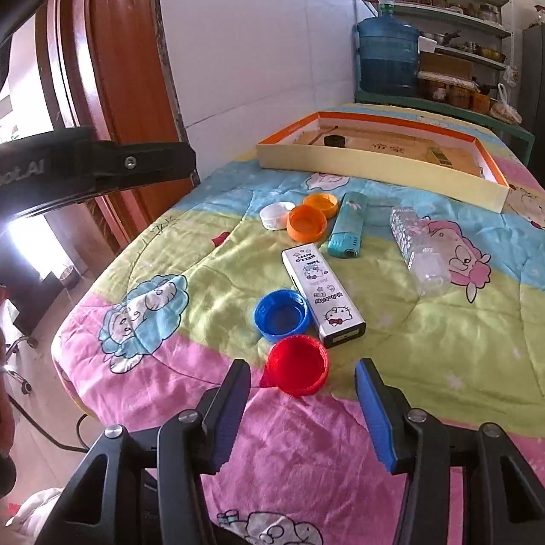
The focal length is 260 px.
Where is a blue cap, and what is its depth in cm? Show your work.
Location: (280, 314)
Endpoints: (254, 323), (307, 306)
Size in the image = √((307 - 254)² + (323 - 306)²) = 56 px
Real size ≈ 3.1 cm
Depth = focal length × real size / size in the image = 260 × 3.1 / 56 = 14.4 cm
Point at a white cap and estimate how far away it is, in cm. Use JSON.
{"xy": [273, 215], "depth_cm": 21.4}
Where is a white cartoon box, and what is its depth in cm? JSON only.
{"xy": [324, 289], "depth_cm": 15.6}
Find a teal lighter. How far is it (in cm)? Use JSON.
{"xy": [347, 226], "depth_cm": 19.4}
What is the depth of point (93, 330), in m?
0.157
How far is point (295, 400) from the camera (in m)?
0.125
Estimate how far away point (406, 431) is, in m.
0.070
